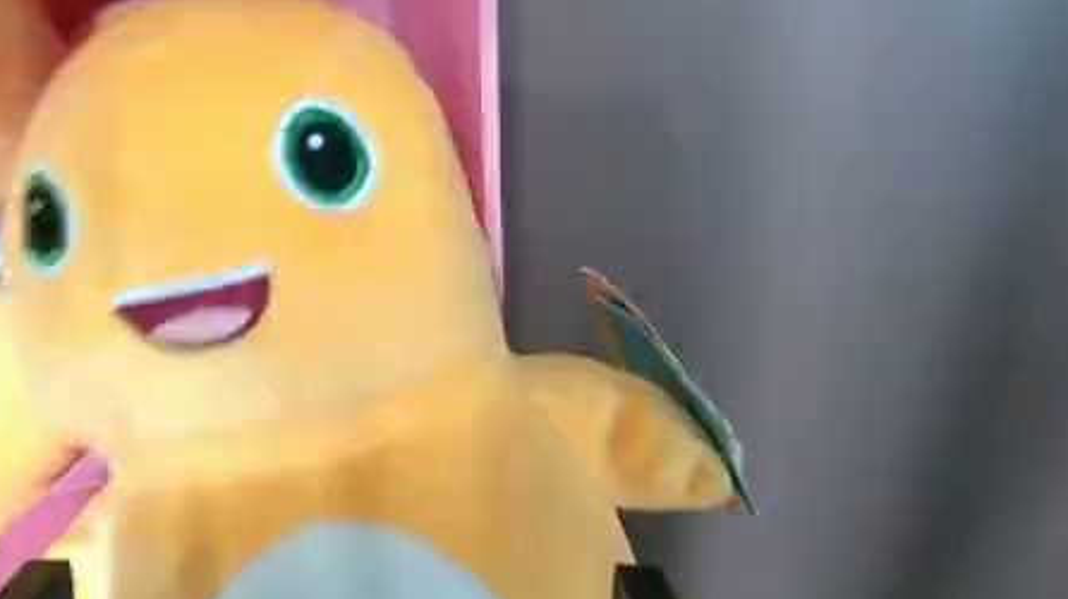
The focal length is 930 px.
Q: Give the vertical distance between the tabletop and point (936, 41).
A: 0 mm
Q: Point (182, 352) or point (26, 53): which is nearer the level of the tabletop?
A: point (26, 53)
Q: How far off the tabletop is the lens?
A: 303 mm
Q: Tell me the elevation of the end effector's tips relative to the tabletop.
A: 202 mm
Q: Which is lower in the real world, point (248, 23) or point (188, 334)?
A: point (248, 23)
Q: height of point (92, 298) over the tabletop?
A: 144 mm
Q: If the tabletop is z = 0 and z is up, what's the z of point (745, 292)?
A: 0 mm
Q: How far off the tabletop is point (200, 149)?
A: 136 mm
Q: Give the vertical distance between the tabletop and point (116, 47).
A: 113 mm
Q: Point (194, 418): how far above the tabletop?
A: 155 mm
